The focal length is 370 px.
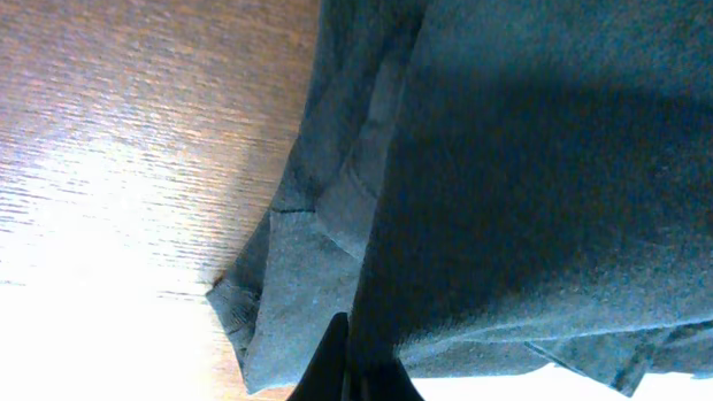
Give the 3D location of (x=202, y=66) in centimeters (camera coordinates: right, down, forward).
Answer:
(-4.9, -4.3, 11.8)

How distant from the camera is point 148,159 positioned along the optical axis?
0.435 feet

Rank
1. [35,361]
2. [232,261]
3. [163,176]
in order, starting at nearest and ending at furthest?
[163,176], [232,261], [35,361]

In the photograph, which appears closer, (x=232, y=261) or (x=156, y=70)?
(x=156, y=70)

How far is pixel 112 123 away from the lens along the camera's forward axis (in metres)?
0.13

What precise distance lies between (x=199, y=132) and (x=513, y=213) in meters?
0.11

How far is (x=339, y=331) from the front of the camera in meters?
0.08

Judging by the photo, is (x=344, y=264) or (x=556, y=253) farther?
(x=344, y=264)

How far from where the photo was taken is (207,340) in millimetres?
179

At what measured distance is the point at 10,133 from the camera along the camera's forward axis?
126mm

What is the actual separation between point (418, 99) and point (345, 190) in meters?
0.04

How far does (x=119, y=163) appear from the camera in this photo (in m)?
0.13

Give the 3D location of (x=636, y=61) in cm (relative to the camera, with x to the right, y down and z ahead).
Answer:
(9.2, -4.6, 12.0)

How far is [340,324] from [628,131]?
0.385ft

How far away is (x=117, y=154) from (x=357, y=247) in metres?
0.09

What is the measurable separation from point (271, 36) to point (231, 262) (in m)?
0.09

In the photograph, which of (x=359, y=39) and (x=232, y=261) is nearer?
(x=359, y=39)

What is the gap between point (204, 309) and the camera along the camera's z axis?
169mm

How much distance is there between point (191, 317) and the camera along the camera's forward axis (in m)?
0.17

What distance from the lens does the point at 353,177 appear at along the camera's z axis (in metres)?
0.14

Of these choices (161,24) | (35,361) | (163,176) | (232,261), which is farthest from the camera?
(35,361)

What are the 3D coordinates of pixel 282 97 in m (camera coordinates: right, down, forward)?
(-0.025, -0.034, 0.124)

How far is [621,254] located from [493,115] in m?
0.07
